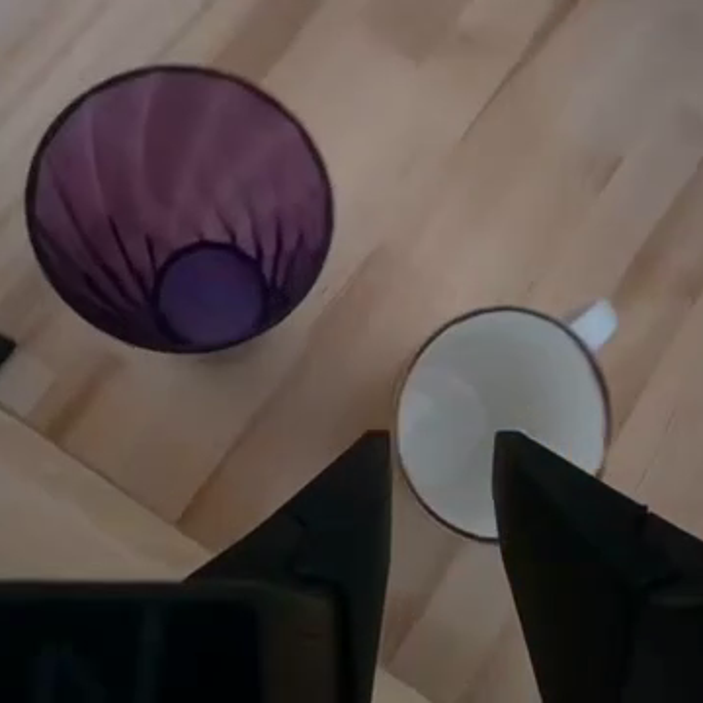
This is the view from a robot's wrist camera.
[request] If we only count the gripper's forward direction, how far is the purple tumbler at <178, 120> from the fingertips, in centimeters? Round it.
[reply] The purple tumbler at <178, 120>: 13 centimeters.
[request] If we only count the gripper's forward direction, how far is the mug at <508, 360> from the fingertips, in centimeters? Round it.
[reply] The mug at <508, 360>: 15 centimeters.
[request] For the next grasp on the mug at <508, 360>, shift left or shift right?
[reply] That's right.
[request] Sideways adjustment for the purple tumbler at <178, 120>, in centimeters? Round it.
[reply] About 8 centimeters to the left, I think.
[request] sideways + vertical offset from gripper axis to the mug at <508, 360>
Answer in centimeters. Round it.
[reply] You'd move 4 centimeters to the right and 4 centimeters down.
